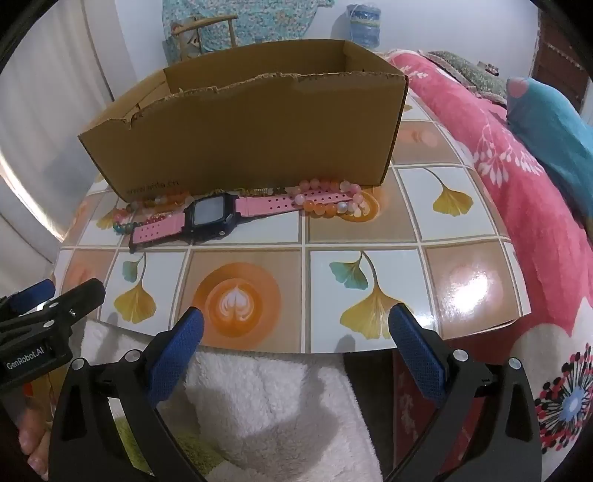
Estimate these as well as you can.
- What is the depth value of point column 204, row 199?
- About 19.5 centimeters.
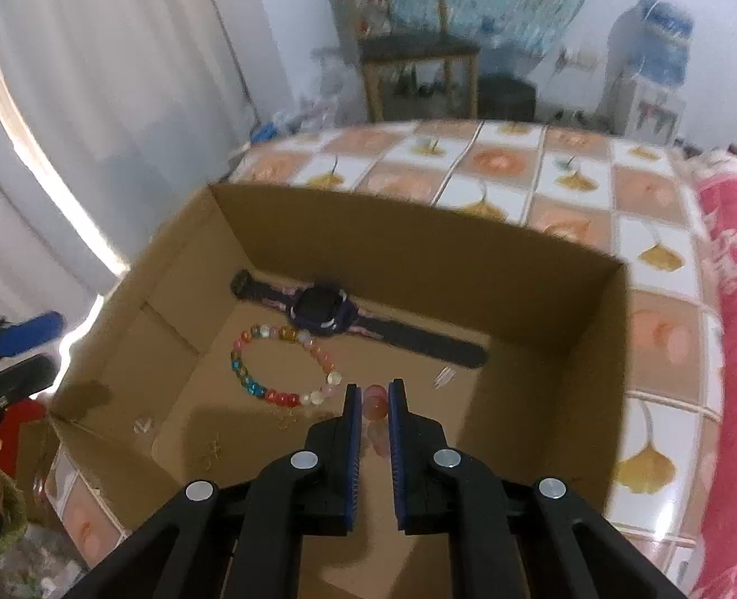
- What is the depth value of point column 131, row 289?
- About 20.2 centimeters.
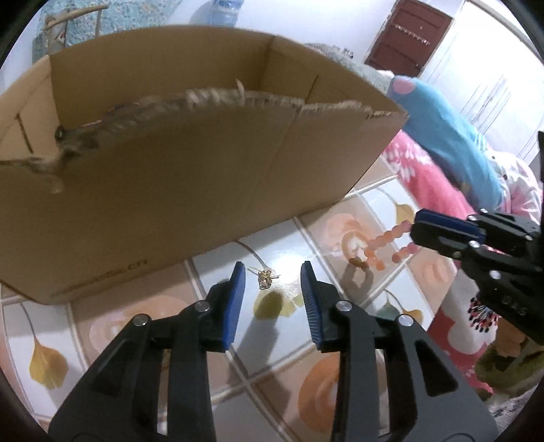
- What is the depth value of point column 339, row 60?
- About 50.8 centimeters.
